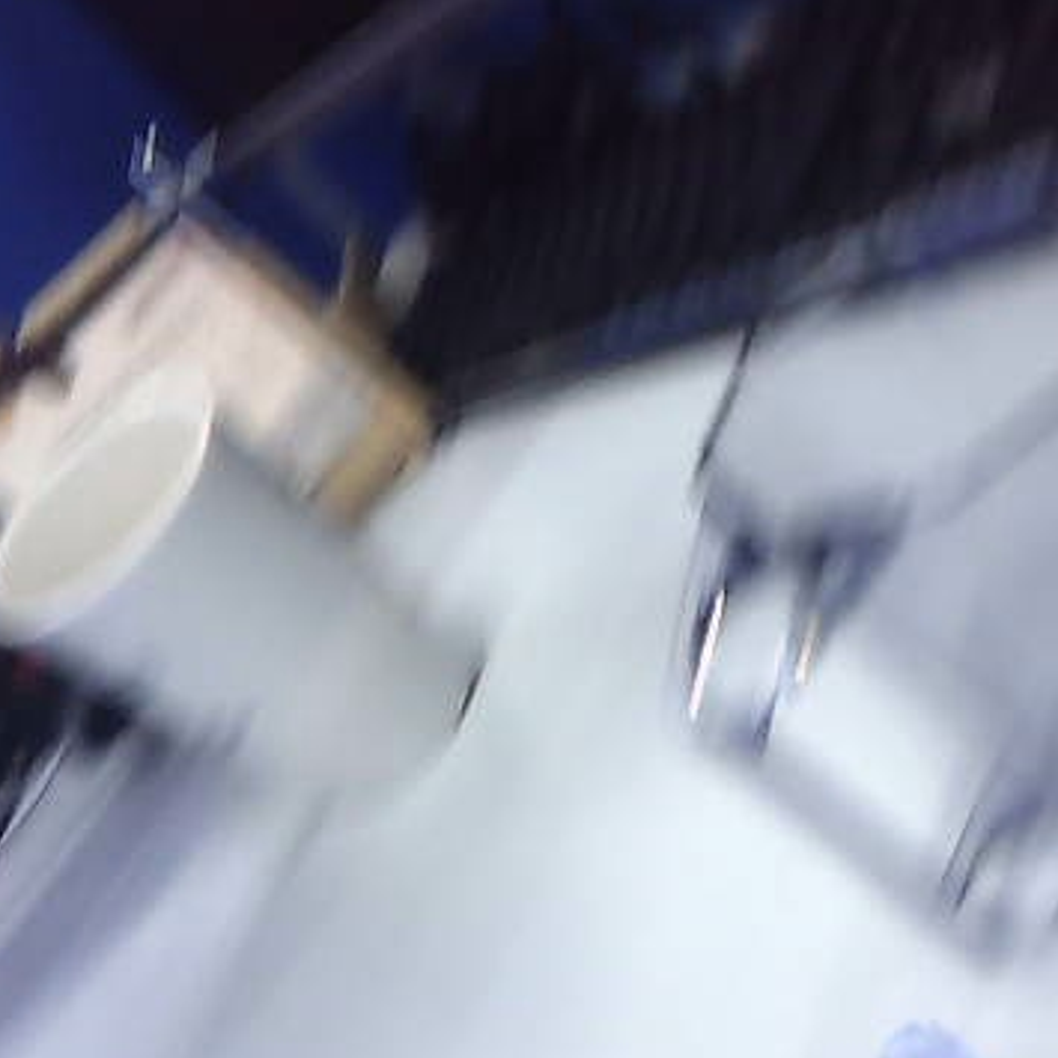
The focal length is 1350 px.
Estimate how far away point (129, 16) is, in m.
0.563
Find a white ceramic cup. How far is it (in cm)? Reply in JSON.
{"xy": [159, 564], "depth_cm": 35.8}
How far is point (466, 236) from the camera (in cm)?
67.9
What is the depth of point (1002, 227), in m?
0.395
